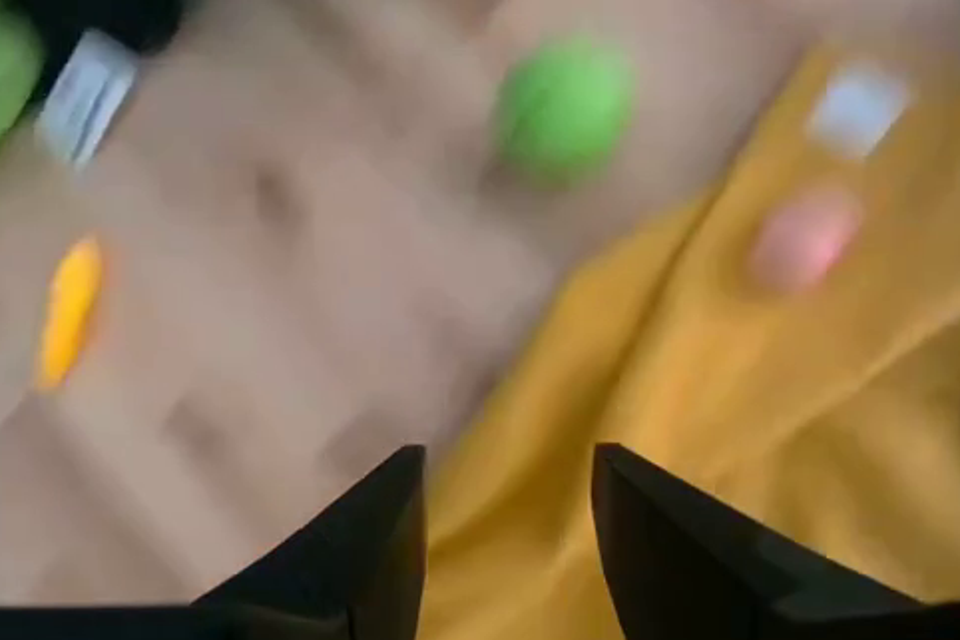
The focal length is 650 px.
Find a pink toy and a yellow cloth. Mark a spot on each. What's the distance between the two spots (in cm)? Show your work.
Pink toy: pixel (809, 232), depth ≈ 23.8 cm
Yellow cloth: pixel (809, 399), depth ≈ 25.7 cm
Difference in the image plane ≈ 6.4 cm
Depth difference = 25.7 - 23.8 = 1.9 cm
Total distance = √(difference in the image plane² + depth difference²) = √(6.4² + 1.9²) = 6.7 cm
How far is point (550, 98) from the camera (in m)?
0.250
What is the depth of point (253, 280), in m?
0.302
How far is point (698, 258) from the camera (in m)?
0.263
